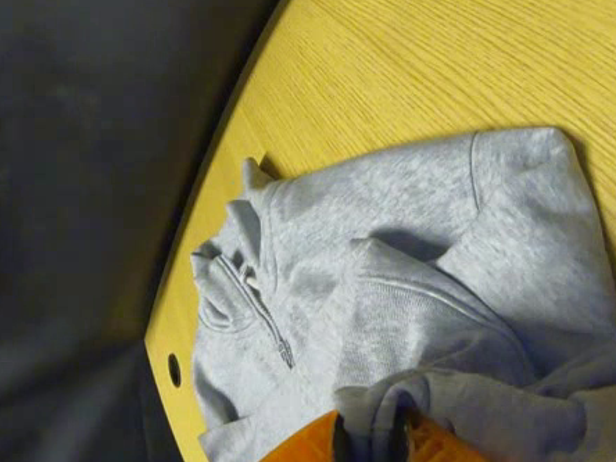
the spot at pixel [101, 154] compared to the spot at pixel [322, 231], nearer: the spot at pixel [322, 231]
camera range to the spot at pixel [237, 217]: 35.4 cm
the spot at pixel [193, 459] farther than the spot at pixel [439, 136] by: 35.0 cm
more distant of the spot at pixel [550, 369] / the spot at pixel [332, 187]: the spot at pixel [332, 187]
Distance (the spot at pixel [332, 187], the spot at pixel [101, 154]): 27.0 cm
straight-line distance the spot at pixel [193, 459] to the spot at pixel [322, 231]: 54.2 cm
